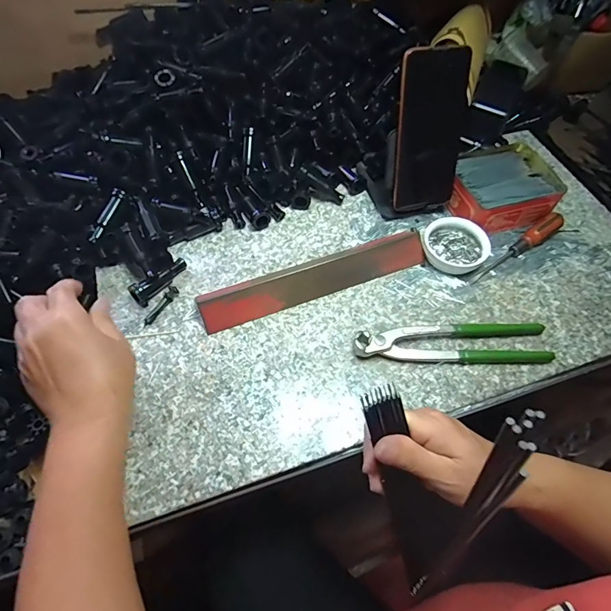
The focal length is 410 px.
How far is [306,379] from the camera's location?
39.9 centimetres

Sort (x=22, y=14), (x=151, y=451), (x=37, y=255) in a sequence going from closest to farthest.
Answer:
(x=151, y=451) < (x=37, y=255) < (x=22, y=14)

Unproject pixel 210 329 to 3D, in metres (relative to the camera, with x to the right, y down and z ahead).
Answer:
(-0.098, 0.025, 0.421)

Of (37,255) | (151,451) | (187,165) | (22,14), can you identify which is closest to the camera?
(151,451)

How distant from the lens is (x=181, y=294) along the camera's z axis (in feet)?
1.464

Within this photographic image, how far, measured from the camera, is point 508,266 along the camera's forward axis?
48.4 cm

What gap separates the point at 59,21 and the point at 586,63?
0.899 m

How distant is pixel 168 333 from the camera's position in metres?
0.422

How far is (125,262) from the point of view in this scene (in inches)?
18.38

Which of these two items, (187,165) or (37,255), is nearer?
(37,255)

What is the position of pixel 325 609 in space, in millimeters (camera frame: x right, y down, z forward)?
(21, 324, 433)

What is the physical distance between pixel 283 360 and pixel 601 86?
833 mm

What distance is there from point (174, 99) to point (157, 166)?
85mm

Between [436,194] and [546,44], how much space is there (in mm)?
317

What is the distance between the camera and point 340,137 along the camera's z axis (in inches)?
21.36

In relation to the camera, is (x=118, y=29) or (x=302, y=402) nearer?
(x=302, y=402)

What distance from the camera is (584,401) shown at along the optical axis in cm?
83.9

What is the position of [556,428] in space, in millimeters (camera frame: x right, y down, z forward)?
(546, 267, 885)

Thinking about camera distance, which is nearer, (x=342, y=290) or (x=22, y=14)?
(x=342, y=290)

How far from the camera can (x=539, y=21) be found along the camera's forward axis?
2.124ft

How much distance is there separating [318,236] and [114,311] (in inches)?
9.70

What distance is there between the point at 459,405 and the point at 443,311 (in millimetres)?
107

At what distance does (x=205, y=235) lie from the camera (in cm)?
49.4
